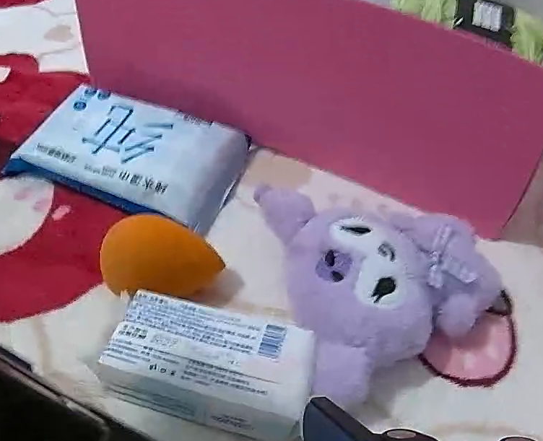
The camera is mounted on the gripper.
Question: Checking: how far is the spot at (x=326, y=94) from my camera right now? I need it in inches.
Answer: around 10.8 in

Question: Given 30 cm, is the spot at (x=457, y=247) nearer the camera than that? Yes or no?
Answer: yes

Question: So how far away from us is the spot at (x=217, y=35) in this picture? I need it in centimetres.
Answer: around 27.8 cm

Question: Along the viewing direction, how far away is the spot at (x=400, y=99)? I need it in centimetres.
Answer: around 25.5 cm

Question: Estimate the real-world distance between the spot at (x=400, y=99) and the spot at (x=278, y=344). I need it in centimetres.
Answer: around 13.4 cm

